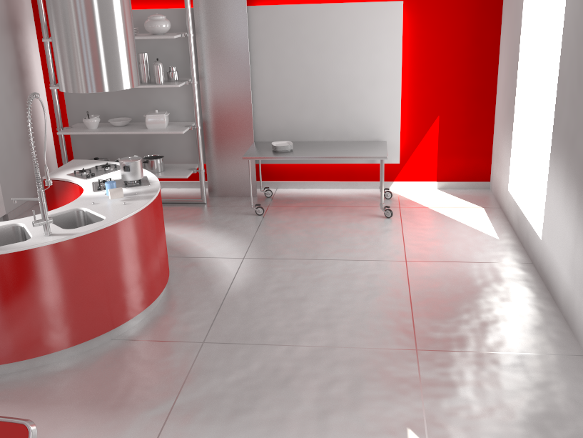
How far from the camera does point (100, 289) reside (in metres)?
4.42

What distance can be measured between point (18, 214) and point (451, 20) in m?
5.41

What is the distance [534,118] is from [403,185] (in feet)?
6.12

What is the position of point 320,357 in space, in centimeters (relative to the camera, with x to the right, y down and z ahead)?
(19, 94, 430)

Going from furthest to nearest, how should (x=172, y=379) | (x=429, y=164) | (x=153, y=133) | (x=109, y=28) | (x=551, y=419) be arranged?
(x=429, y=164), (x=153, y=133), (x=109, y=28), (x=172, y=379), (x=551, y=419)

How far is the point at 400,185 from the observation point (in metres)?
7.76

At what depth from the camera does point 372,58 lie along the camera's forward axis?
276 inches

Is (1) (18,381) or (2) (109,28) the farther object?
(2) (109,28)

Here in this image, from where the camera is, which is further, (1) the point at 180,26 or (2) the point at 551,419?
(1) the point at 180,26

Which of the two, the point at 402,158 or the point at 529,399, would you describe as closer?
the point at 529,399

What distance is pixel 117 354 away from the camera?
4429mm

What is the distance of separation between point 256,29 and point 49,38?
91.2 inches

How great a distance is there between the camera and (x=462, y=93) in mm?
7317

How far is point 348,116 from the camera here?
7266 millimetres

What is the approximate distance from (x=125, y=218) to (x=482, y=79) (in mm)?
4616

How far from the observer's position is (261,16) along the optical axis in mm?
7004

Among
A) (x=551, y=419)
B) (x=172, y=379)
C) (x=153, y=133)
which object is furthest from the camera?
(x=153, y=133)

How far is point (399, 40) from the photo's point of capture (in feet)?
22.7

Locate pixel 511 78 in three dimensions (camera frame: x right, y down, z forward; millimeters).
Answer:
(2269, -1444, 6505)

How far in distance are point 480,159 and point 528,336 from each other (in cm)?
351

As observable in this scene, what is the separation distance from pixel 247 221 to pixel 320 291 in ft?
6.16

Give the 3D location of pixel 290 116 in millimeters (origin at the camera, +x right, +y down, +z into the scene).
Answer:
(-16, -1196, 7348)

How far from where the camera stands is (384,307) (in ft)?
16.2
